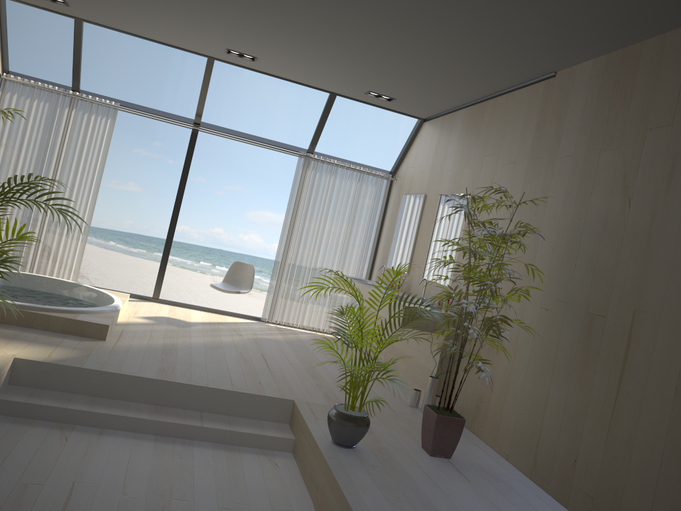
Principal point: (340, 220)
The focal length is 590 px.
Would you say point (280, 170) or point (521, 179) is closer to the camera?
point (521, 179)

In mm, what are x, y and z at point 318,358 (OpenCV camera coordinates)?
(-211, 1350, 5758)

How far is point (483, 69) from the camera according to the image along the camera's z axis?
470 centimetres

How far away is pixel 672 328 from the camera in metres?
2.88

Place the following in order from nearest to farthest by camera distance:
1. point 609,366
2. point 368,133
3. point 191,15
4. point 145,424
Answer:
point 609,366, point 145,424, point 191,15, point 368,133

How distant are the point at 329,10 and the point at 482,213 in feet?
6.84

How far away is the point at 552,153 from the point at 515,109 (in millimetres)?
785

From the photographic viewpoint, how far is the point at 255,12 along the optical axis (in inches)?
181

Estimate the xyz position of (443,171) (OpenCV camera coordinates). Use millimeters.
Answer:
(1046, -490, 5992)

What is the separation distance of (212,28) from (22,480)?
151 inches

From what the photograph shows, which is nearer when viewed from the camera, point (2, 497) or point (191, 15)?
point (2, 497)

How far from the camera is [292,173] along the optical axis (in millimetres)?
17311

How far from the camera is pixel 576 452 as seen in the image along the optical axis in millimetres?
3306

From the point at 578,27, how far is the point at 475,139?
6.32ft

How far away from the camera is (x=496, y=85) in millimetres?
5021

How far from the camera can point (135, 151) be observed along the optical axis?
16.2 metres

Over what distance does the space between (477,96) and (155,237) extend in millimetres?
12939

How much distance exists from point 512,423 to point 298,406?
1.44 meters

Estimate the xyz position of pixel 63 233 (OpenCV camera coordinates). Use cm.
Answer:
(-301, 15, 640)

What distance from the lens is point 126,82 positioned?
629 inches

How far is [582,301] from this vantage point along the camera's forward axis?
3.55 metres

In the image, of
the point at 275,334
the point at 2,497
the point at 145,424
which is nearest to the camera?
the point at 2,497

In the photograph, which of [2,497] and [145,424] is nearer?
[2,497]
